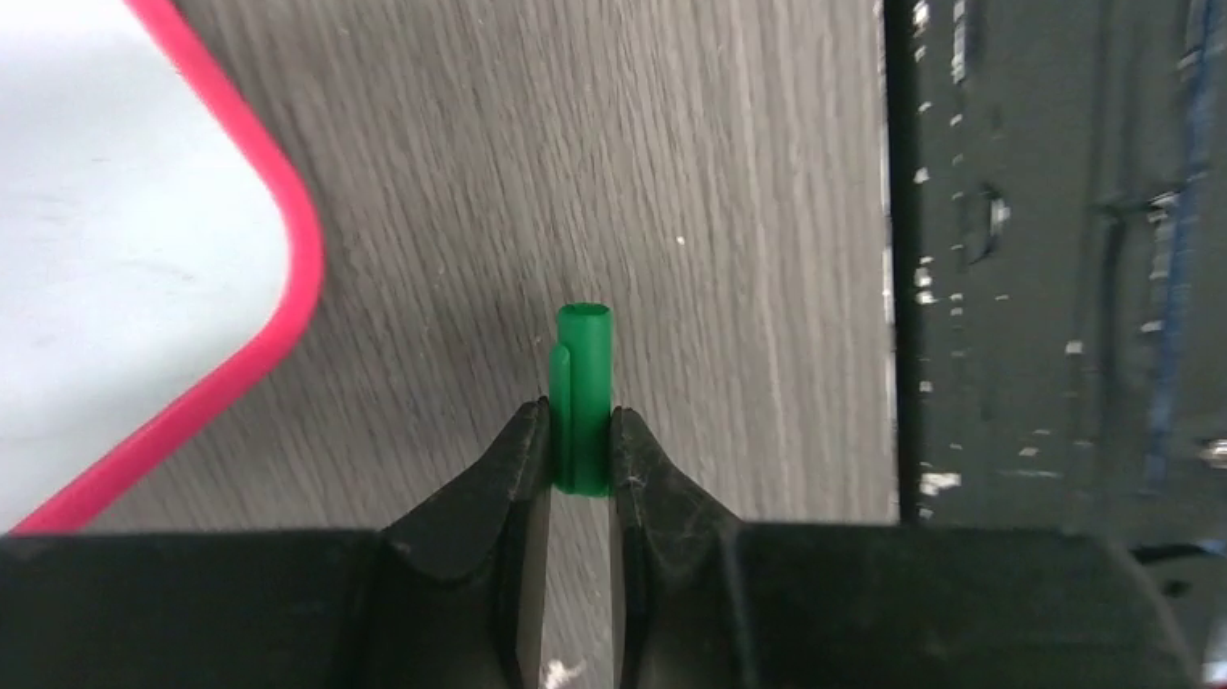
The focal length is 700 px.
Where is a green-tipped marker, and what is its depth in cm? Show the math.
Position in the image: (580, 356)
Edges: (581, 303), (581, 495)
Size in the image = 495 - 303 = 192 px
True size ~ 3.9 cm
Distance = focal length * true size / size in the image = 700 * 3.9 / 192 = 14.2 cm
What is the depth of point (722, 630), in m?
0.04
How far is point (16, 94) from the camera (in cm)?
9.7
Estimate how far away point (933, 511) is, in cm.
18.5
